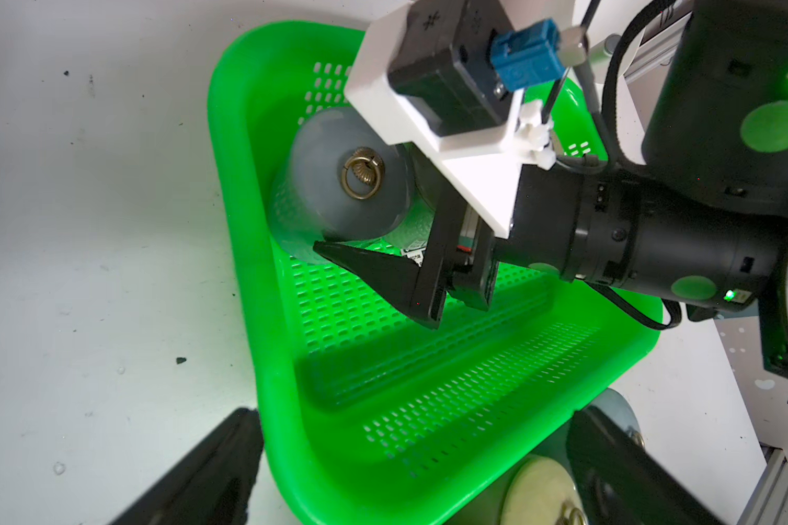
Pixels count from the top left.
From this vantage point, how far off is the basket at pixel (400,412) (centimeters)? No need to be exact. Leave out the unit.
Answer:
25
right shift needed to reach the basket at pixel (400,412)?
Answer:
no
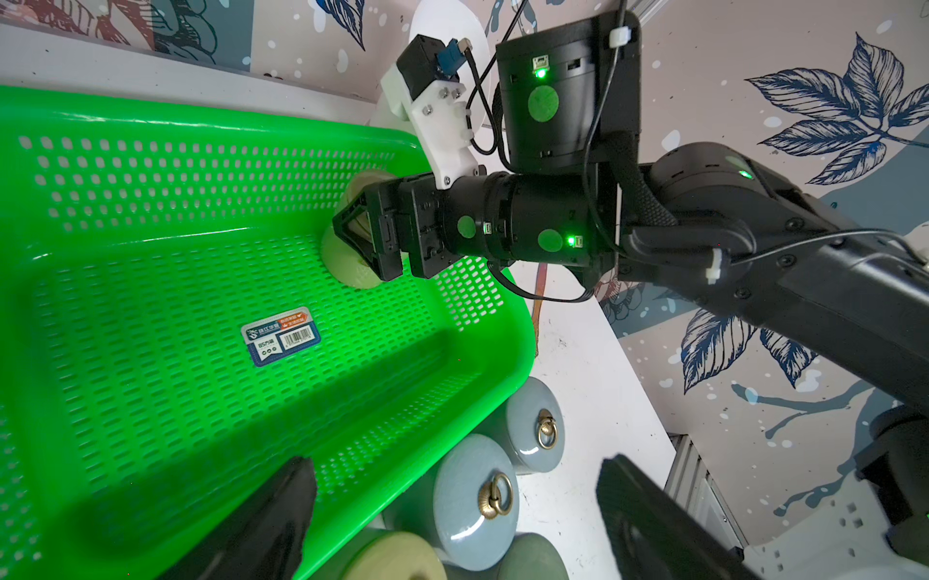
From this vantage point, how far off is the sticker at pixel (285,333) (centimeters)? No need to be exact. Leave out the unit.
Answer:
28
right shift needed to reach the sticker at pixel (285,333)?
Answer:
no
